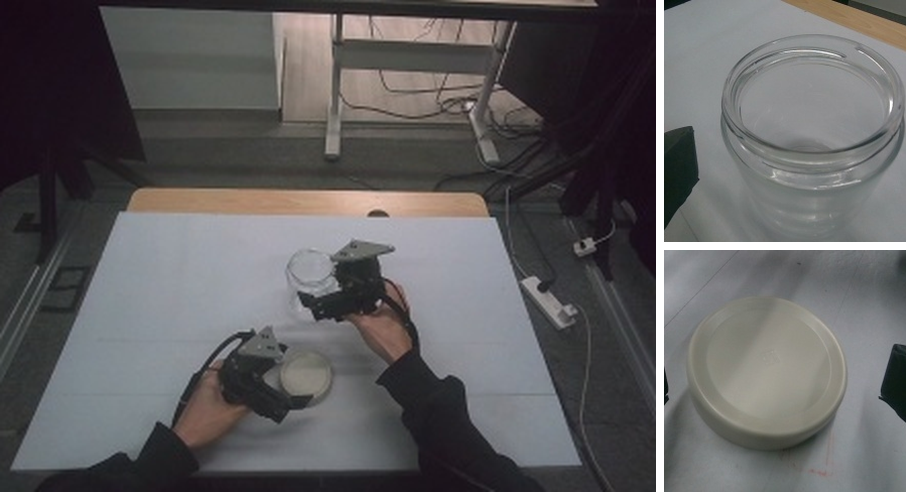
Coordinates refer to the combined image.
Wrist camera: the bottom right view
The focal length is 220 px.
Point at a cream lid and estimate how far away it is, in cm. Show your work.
Location: (767, 368)
Opposite edges: (688, 373), (845, 373)
Size in the image = 845 − 688 = 157 px
Physical size ≈ 7.7 cm
Distance = focal length × physical size / size in the image = 220 × 7.7 / 157 = 10.8 cm
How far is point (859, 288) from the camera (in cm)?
17.7
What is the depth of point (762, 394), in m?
0.100
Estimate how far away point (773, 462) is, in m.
0.105
